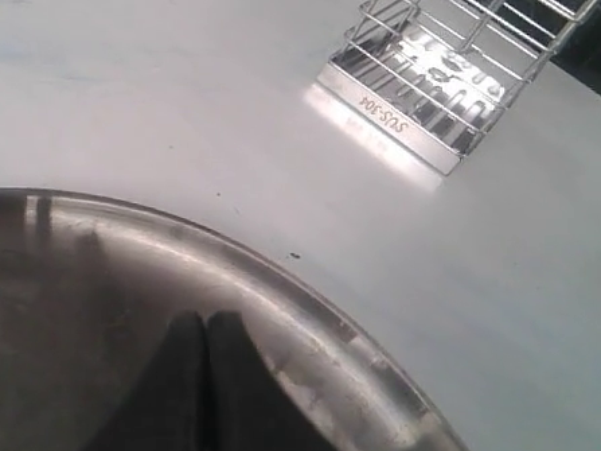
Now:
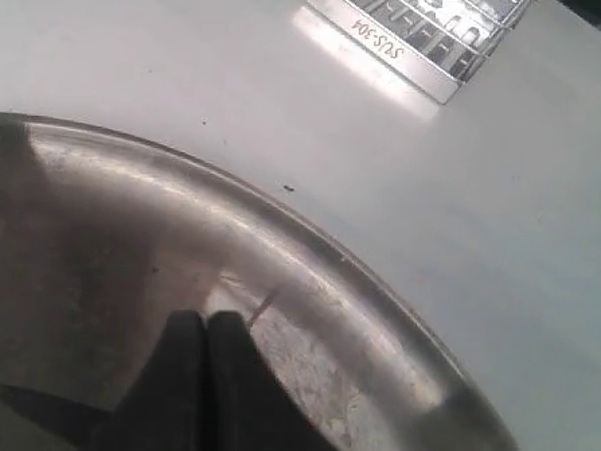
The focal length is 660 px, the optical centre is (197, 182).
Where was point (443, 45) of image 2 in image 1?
[447, 118]
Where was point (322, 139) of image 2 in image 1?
[327, 209]
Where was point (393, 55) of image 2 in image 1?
[398, 130]
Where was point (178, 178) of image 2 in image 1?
[192, 246]
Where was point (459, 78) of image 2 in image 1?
[460, 152]
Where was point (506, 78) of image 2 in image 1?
[510, 150]
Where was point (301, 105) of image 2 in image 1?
[309, 177]
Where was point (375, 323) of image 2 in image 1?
[371, 384]
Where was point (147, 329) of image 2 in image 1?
hidden
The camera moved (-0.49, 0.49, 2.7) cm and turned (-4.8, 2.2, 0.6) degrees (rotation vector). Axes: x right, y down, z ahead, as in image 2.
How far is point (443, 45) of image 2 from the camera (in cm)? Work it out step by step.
Match in image 1: (447, 118)
Lens distortion: small
Without the rotation = (447, 118) rotated by (4.8, -2.2, -0.6) degrees = (420, 60)
Shift in x = 420 - 443 = -23 px
Pixels from centre = 420 - 197 = 223 px
Depth = (focal length × move right - pixels from centre × move ahead) / shift = (660 × (-0.49) - 223 × 2.7) / (-23) = (-323.4 - 602.1) / (-23) = -925.5 / (-23) = 40.2 cm
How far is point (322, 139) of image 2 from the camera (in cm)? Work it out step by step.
Match in image 1: (327, 209)
Lens distortion: small
Without the rotation = (327, 209) rotated by (4.8, -2.2, -0.6) degrees = (301, 152)
Shift in x = 301 - 322 = -21 px
Pixels from centre = 301 - 197 = 104 px
Depth = (focal length × move right - pixels from centre × move ahead) / shift = (660 × (-0.49) - 104 × 2.7) / (-21) = (-323.4 - 280.8) / (-21) = -604.2 / (-21) = 28.8 cm
